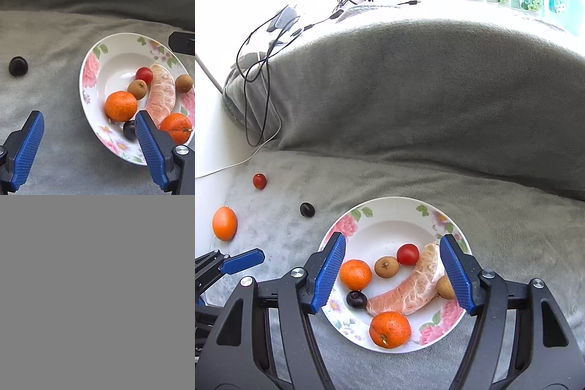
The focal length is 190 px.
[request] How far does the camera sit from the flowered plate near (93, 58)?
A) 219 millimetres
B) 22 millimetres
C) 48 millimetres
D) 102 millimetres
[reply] A)
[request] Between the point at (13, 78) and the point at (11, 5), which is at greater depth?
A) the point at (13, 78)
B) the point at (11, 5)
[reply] B)
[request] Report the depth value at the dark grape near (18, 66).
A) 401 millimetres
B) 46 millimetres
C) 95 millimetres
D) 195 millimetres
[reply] D)
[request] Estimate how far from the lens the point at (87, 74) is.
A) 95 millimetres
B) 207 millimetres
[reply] B)
